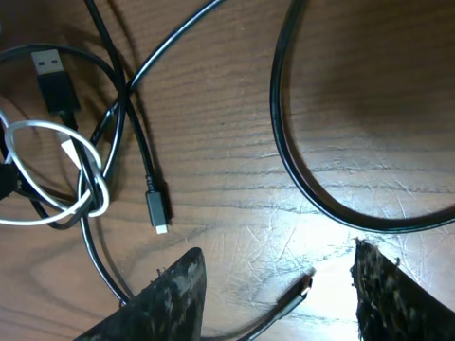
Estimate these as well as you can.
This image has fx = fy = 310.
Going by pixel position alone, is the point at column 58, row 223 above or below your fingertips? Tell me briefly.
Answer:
In the picture, the point at column 58, row 223 is above the fingertips.
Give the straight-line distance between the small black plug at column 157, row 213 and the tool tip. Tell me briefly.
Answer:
roughly 4.2 inches
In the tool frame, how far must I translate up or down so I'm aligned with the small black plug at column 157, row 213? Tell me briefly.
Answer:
Go 1.0 inches down.
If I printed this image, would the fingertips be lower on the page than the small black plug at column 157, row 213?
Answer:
Yes.
